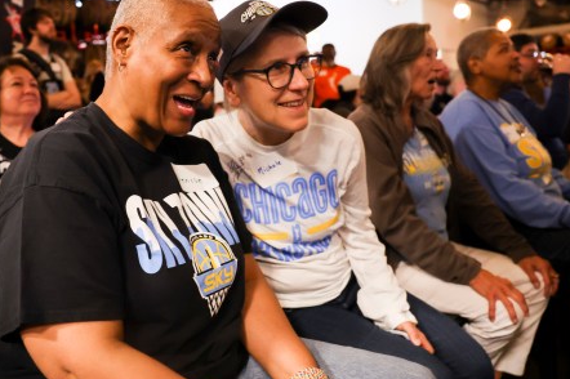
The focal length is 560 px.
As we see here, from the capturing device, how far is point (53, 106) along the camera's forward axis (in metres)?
3.80

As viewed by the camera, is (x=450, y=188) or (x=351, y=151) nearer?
(x=351, y=151)

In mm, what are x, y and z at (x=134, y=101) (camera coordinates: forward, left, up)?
(1105, 302, 178)

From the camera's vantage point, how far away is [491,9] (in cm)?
1542

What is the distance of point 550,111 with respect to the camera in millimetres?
3272

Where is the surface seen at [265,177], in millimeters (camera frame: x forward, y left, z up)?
(1616, 59, 36)

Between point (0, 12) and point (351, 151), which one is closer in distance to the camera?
point (351, 151)

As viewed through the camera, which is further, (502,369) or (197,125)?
(502,369)

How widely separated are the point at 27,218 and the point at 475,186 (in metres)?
1.98

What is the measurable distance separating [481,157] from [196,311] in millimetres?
1870

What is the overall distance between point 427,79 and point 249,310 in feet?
4.28

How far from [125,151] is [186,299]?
1.03 feet

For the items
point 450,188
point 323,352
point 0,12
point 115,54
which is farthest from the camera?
point 0,12

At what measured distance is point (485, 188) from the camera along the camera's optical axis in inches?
104

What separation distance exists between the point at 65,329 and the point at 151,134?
0.45 m

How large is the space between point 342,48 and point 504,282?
10951 millimetres

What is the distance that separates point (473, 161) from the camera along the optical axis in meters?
2.63

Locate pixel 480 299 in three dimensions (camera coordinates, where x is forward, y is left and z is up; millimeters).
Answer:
(1926, -653, -370)

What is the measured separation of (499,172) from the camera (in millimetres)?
2552

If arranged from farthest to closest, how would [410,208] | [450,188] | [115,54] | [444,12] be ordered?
1. [444,12]
2. [450,188]
3. [410,208]
4. [115,54]

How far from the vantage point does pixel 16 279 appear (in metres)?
0.86

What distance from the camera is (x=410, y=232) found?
77.0 inches

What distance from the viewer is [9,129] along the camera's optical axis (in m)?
2.73
